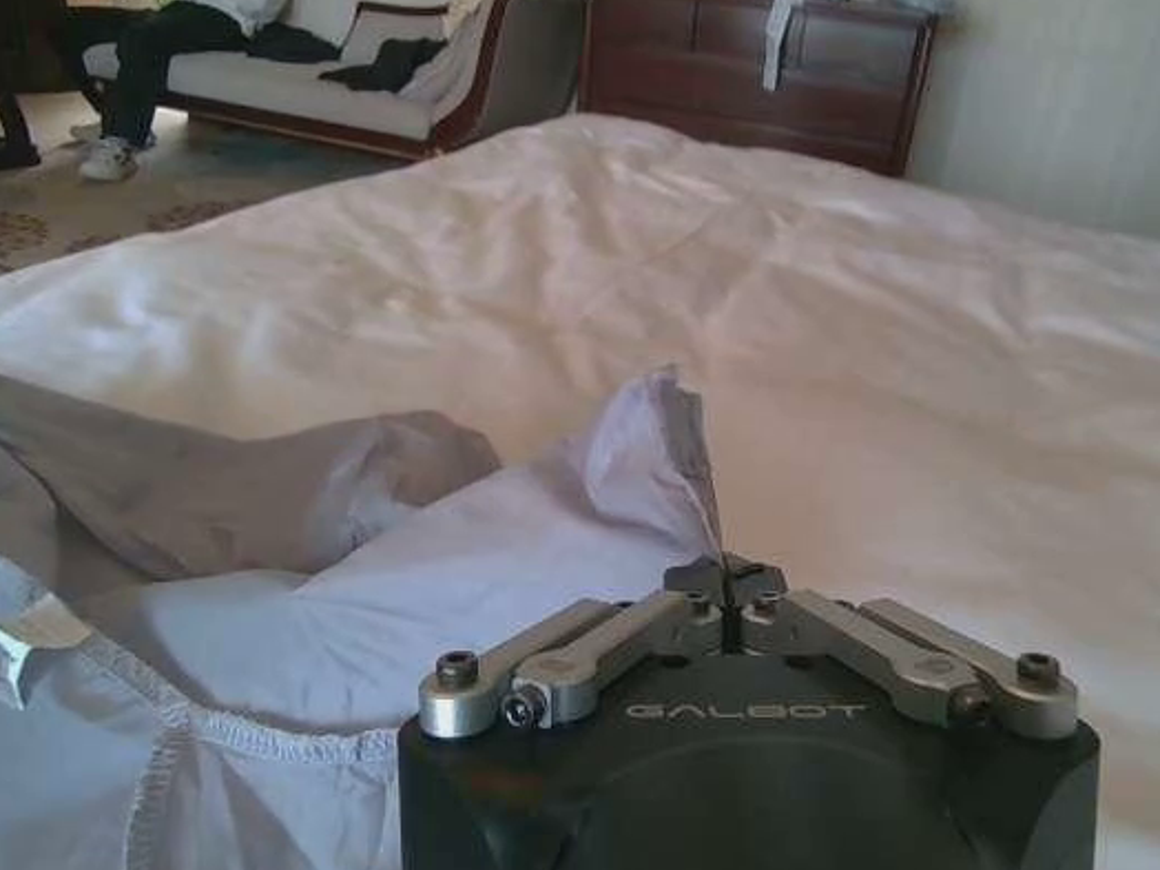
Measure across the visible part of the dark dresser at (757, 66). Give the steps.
Physical size ≈ 113.2 cm
Edges: (587, 36), (918, 96)
Size in the image = √((918 − 587)² + (96 − 36)²) = 336 px
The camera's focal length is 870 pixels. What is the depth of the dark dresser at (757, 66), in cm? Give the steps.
Distance from the camera = focal length × physical size ÷ size in the image = 870 × 113.2 ÷ 336 = 293.1 cm
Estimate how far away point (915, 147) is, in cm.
323.6
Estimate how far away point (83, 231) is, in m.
2.55
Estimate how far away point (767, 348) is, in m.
0.69
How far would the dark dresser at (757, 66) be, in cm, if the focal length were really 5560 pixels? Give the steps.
Distance from the camera = focal length × physical size ÷ size in the image = 5560 × 113.2 ÷ 336 = 1873.2 cm
